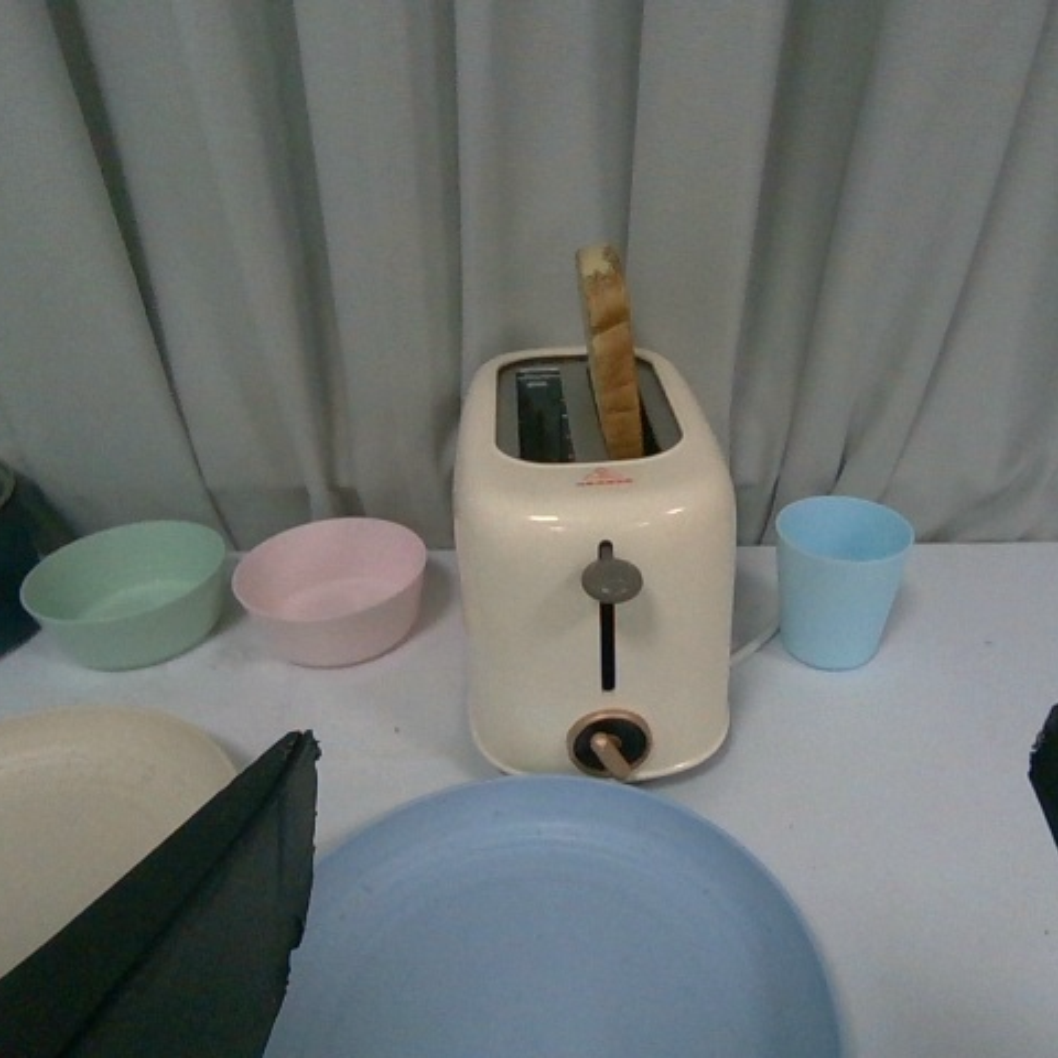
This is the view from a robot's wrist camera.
Q1. Would the cream two-slot toaster seen at <596, 560> go between two walls 5 cm apart? Write 1 for yes and 0 for no.
A1. 0

Q2. The length of the cream two-slot toaster seen at <596, 560> is what? Give it in centimeters.
A2. 18.1 cm

Q3. Give me the range from the camera to the cream-beige plate seen at <3, 825>. Give it in centimeters.
A3. 42.9 cm

